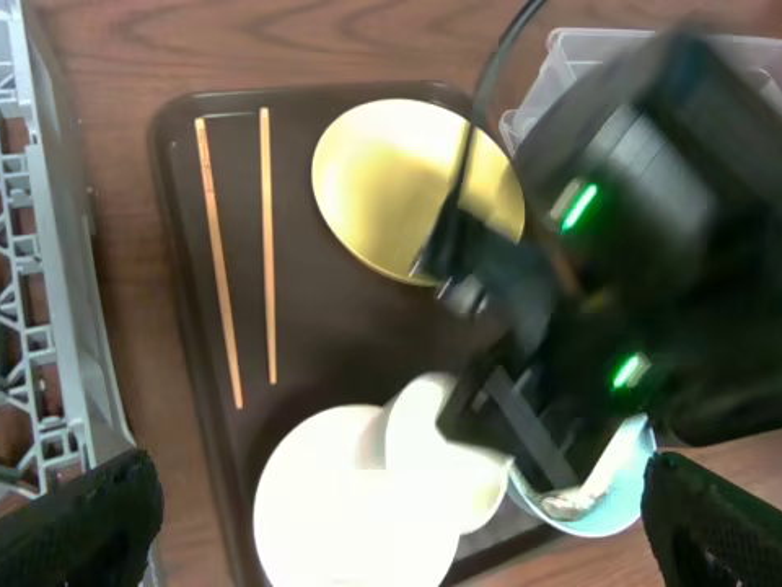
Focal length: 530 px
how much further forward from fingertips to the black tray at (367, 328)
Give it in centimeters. 27.5 centimeters
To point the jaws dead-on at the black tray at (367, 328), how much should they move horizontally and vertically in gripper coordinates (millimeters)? 22 millimeters to the left, 126 millimeters down
